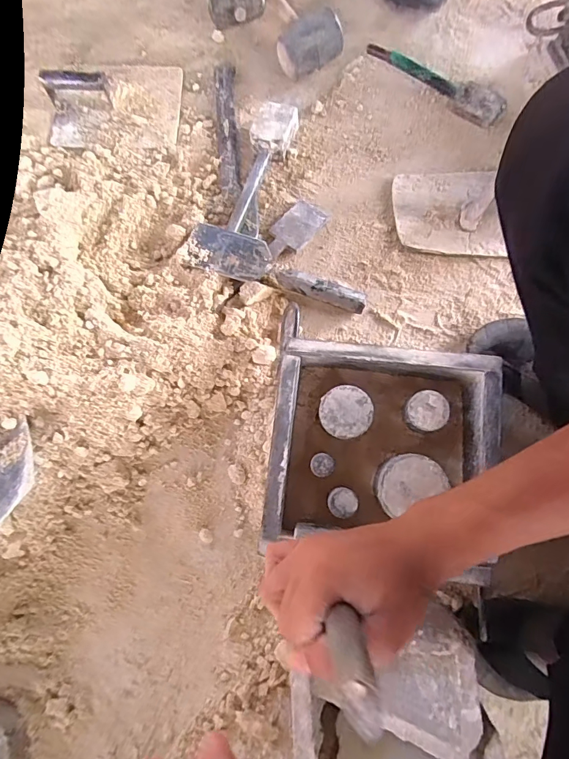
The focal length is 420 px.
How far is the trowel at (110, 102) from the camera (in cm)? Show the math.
Edges: (37, 78), (183, 79)
Real size ≈ 23.6 cm
Size in pixels = √((183 - 37)² + (79 - 78)²) = 146 px
Distance = focal length · real size / size in pixels = 420 · 23.6 / 146 = 67.9 cm
